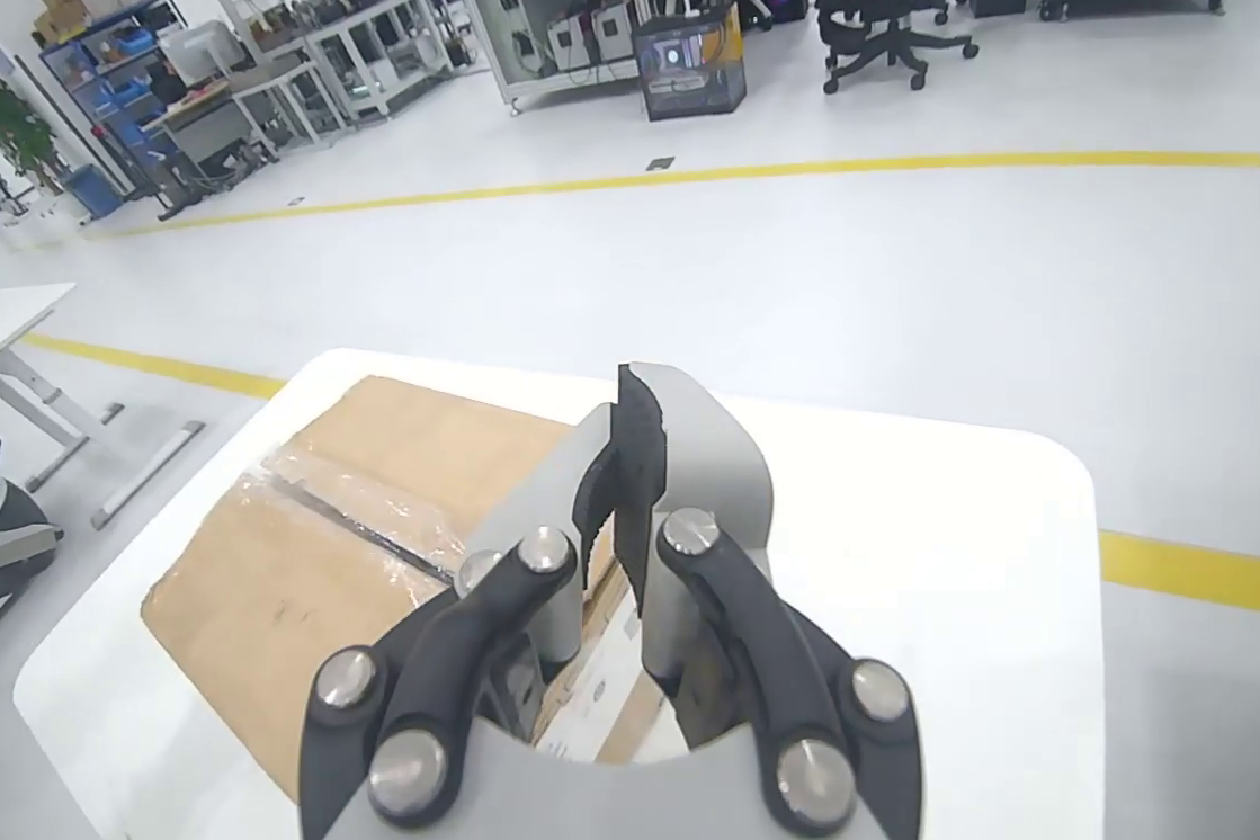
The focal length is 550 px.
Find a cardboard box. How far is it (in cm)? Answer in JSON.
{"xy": [271, 587], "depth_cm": 33.4}
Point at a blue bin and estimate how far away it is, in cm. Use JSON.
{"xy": [87, 181], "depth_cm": 471.9}
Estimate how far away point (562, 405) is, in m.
0.634
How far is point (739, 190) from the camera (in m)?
2.113
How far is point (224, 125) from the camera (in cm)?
428.5
